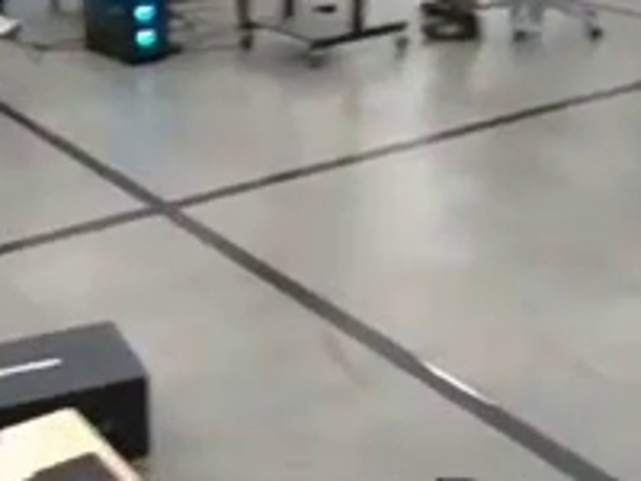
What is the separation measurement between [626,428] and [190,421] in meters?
1.041

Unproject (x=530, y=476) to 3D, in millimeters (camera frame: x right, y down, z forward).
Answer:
(459, 532, 2384)

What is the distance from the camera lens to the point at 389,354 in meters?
2.814

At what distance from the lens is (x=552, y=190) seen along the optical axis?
12.747ft

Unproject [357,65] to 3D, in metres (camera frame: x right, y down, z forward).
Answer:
(0.149, -0.826, 5.179)

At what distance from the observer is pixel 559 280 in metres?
3.270

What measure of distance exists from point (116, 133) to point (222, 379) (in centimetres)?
188.7

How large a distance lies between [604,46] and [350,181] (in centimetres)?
224.6

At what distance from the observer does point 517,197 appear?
12.603 ft

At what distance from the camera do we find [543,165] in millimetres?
4106

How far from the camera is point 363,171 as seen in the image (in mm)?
3996

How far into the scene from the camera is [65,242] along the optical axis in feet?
10.852

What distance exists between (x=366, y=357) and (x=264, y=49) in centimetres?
289.0

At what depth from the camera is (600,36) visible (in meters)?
5.696

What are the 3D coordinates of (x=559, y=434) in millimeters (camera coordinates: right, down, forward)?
(551, 464, 2538)

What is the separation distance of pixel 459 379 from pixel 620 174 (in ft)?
5.373

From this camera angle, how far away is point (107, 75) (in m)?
4.975
